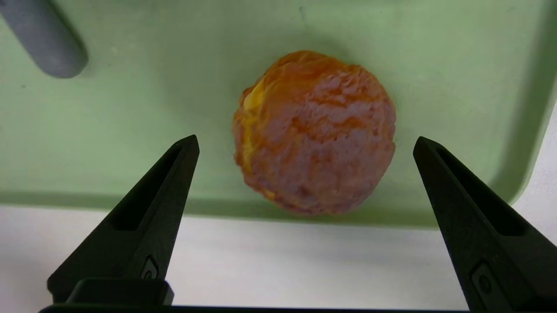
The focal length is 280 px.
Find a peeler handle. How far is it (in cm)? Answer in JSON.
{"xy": [43, 43], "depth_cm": 14.4}
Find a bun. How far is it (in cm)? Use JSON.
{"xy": [316, 131], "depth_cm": 10.7}
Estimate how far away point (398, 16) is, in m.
0.128
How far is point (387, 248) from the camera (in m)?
0.183
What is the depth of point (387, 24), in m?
0.130
